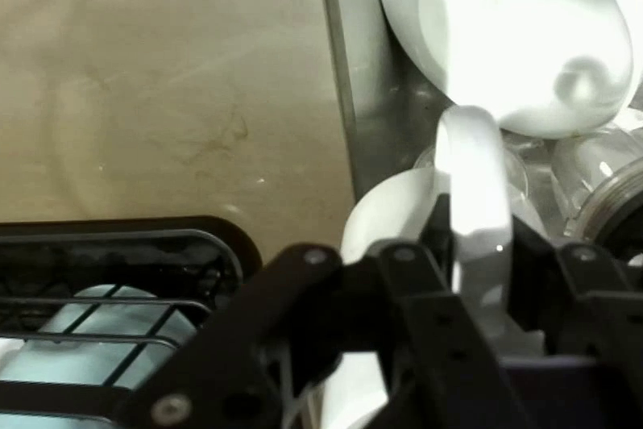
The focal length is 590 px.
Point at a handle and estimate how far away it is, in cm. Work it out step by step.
Pixel: (470, 147)
Edges: (450, 223), (511, 217)
Size in pixels = √((511 − 450)² + (223 − 217)²) = 61 px
True size ≈ 1.5 cm
Depth = focal length × true size / size in pixels = 590 × 1.5 / 61 = 14.5 cm
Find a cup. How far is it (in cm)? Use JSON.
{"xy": [520, 3], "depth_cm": 33.0}
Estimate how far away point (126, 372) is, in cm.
22.8
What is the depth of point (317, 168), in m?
0.279
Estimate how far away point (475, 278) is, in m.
0.142
